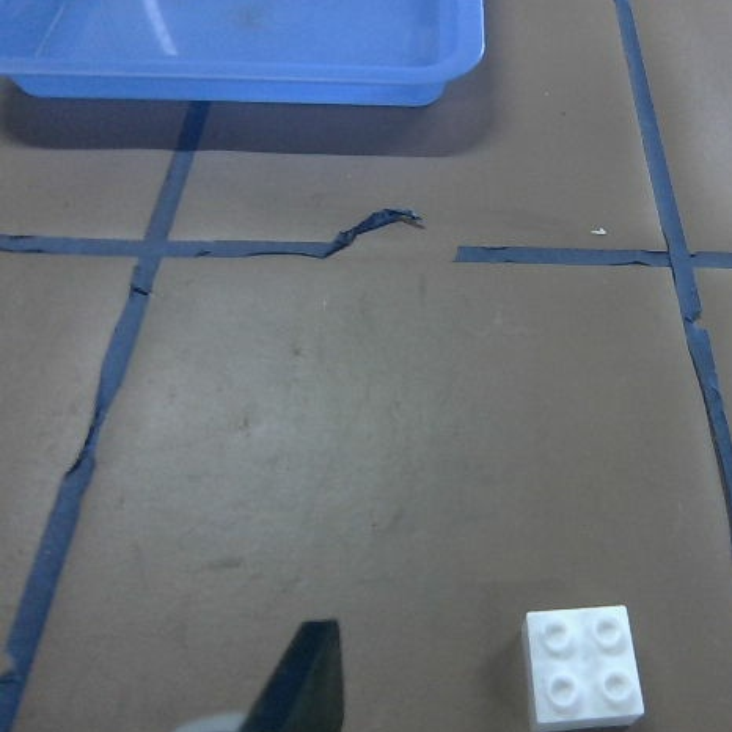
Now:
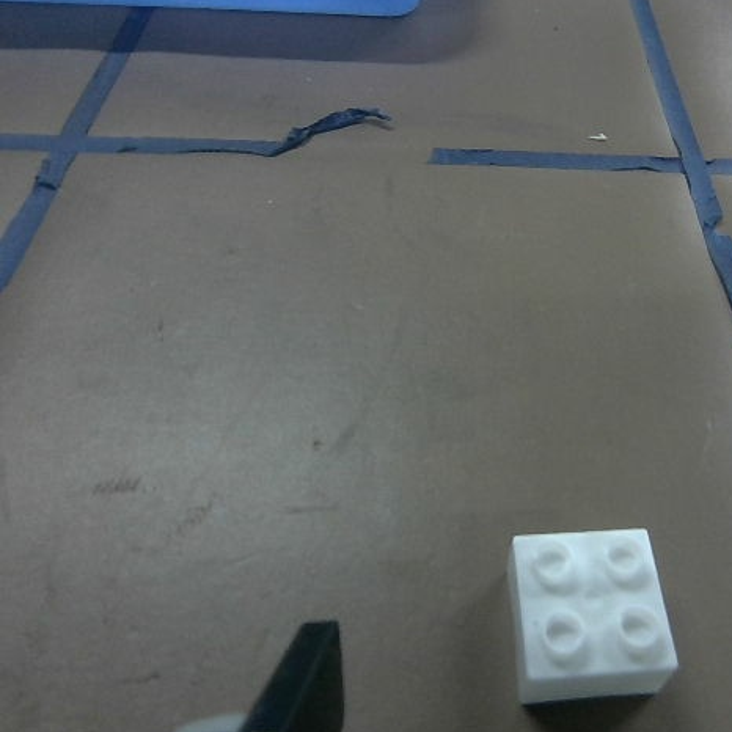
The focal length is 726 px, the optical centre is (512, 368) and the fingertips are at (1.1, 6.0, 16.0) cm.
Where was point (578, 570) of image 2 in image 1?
[574, 641]
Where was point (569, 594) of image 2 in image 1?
[567, 658]
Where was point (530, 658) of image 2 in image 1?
[538, 707]
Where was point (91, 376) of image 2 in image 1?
[196, 469]
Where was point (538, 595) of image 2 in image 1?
[545, 658]
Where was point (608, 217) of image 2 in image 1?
[605, 313]
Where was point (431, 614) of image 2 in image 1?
[465, 665]
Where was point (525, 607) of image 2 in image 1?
[535, 667]
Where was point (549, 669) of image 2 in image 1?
[552, 716]
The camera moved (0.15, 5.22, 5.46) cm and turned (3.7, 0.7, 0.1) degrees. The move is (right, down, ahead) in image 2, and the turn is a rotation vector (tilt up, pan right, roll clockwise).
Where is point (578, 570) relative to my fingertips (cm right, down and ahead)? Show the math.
Match in image 1: (574, 641)
Lens distortion: small
Without the rotation = (574, 641) rotated by (-3.7, -0.7, -0.1) degrees = (567, 696)
Shift in y = 696 - 570 = 126 px
Pixels from centre = 696 - 368 = 328 px
Depth = (focal length × move down - pixels from centre × move ahead) / shift = (726 × 5.22 - 328 × 5.46) / 126 = (3789.72 - 1790.88) / 126 = 1998.84 / 126 = 15.9 cm
Right of the camera = (x - centre x) × depth / focal length = (578 - 512) × 15.9 / 726 = 1.4 cm
Down from the camera = (y - centre y) × depth / focal length = (570 - 368) × 15.9 / 726 = 4.4 cm
From the fingertips = (right, down, depth) - fingertips = (1.4, 4.4, 15.9) - (1.1, 6.0, 16.0) = (0.3, -1.6, -0.1) cm
Between the fingers? maybe
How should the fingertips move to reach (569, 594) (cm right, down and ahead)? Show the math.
Match in image 1: (567, 658)
Lens distortion: small
Without the rotation = (567, 658) rotated by (-3.7, -0.7, -0.1) degrees = (560, 714)
Shift in y = 714 - 594 = 120 px
Pixels from centre = 714 - 368 = 346 px
Depth = (focal length × move down - pixels from centre × move ahead) / shift = (726 × 5.22 - 346 × 5.46) / 120 = (3789.72 - 1889.16) / 120 = 1900.56 / 120 = 15.8 cm
Right of the camera = (x - centre x) × depth / focal length = (569 - 512) × 15.8 / 726 = 1.2 cm
Down from the camera = (y - centre y) × depth / focal length = (594 - 368) × 15.8 / 726 = 4.9 cm
From the fingertips = (right, down, depth) - fingertips = (1.2, 4.9, 15.8) - (1.1, 6.0, 16.0) = (0.1, -1.1, -0.2) cm
Between the fingers? maybe
